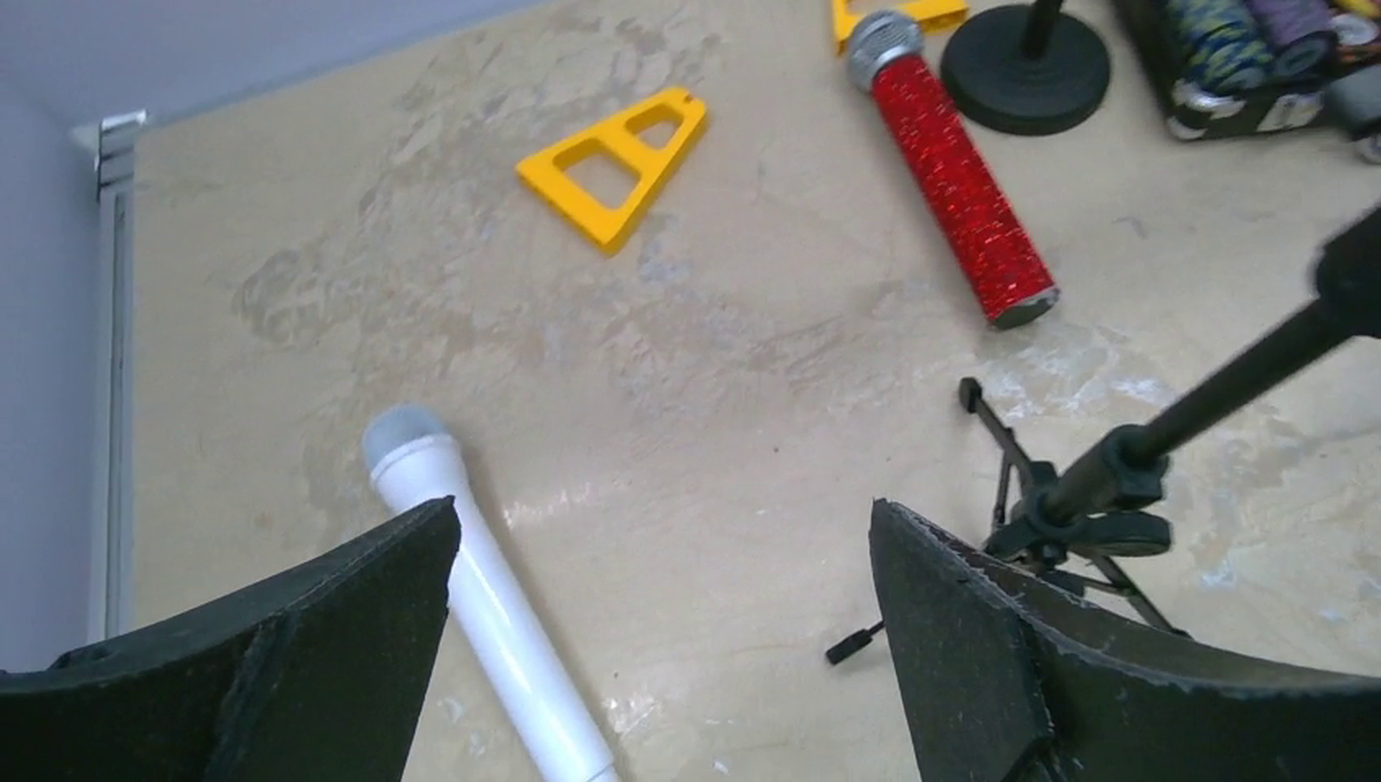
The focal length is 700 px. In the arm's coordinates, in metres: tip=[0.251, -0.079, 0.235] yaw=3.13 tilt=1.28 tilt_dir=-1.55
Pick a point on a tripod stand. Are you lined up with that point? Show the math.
Tripod stand: at (1090, 530)
Where the gripper would land if it went straight down: (736, 635)
Offset right in the picture ≈ 0.117 m
Offset up in the picture ≈ 0.011 m
Picture right, in the arm's axes = (cos(yaw), sin(yaw)) = (cos(3.13), sin(3.13)) = (-1.000, 0.012)
Picture up, in the arm's axes = (-sin(yaw), cos(yaw)) = (-0.012, -1.000)
Move = offset right · picture right + offset up · picture up = 0.117 · (-1.000, 0.012) + 0.011 · (-0.012, -1.000) = (-0.117, -0.010) m
Goal = tip + move = (0.251, -0.079) + (-0.117, -0.010) = (0.134, -0.089) m
Length of the move = √((-0.117)² + (-0.010)²) = 0.117 m
Lined up (within 0.02 m)? 0.117 ≥ 0.02, so no
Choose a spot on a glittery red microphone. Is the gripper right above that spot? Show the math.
Glittery red microphone: at (999, 261)
Where the gripper would land if it went straight down: (736, 635)
Offset right in the picture ≈ 0.151 m
Offset up in the picture ≈ 0.188 m
Picture right, in the arm's axes = (cos(yaw), sin(yaw)) = (cos(3.13), sin(3.13)) = (-1.000, 0.012)
Picture up, in the arm's axes = (-sin(yaw), cos(yaw)) = (-0.012, -1.000)
Move = offset right · picture right + offset up · picture up = 0.151 · (-1.000, 0.012) + 0.188 · (-0.012, -1.000) = (-0.153, -0.186) m
Goal = tip + move = (0.251, -0.079) + (-0.153, -0.186) = (0.098, -0.265) m
Length of the move = √((-0.153)² + (-0.186)²) = 0.241 m
Lined up (within 0.02 m)? 0.241 ≥ 0.02, so no
